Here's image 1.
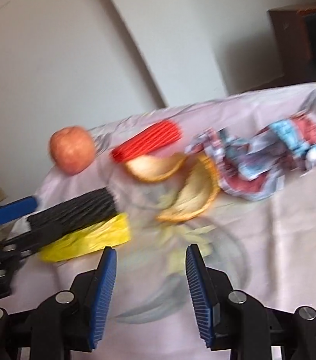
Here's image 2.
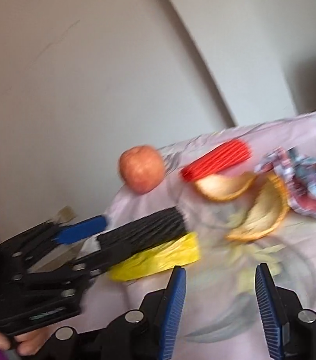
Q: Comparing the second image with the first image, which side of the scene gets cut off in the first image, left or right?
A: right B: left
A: B: left
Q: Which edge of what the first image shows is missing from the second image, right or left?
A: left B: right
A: B: right
